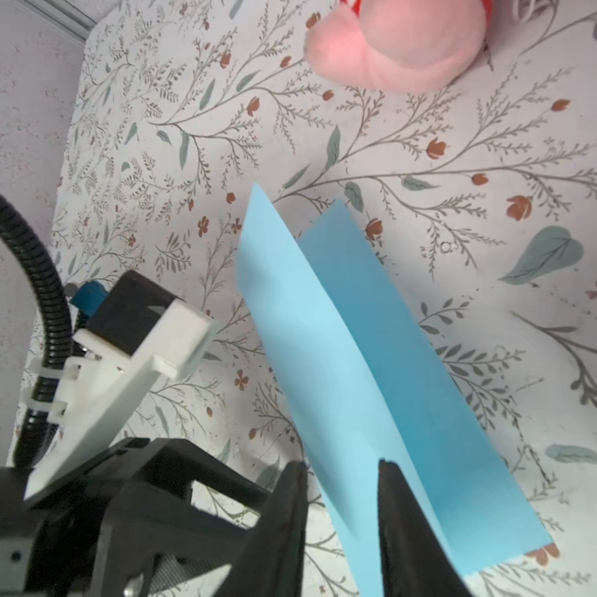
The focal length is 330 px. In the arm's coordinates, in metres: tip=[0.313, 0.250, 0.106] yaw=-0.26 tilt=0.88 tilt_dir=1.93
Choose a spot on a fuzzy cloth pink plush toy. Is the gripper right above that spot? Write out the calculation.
Fuzzy cloth pink plush toy: at (380, 44)
Going straight down, the gripper lands at: (441, 432)
Gap right in the image ≈ 0.008 m (as if seen from straight overhead; perspective puts the point's pixel left of the landing spot)
Gap up in the image ≈ 0.148 m
Image right, in the arm's axes = (cos(yaw), sin(yaw)) = (cos(-0.26), sin(-0.26)) = (0.966, -0.257)
Image up, in the arm's axes = (-sin(yaw), cos(yaw)) = (0.257, 0.966)
Move = gap right * image right + gap up * image up = 0.008 * (0.966, -0.257) + 0.148 * (0.257, 0.966) = (0.046, 0.141) m
New position = tip + move = (0.313, 0.250) + (0.046, 0.141) = (0.359, 0.391) m
Length of the move = sqrt(0.046^2 + 0.141^2) = 0.148 m
Lined up (within 0.02 m)? 0.148 >= 0.02, so no
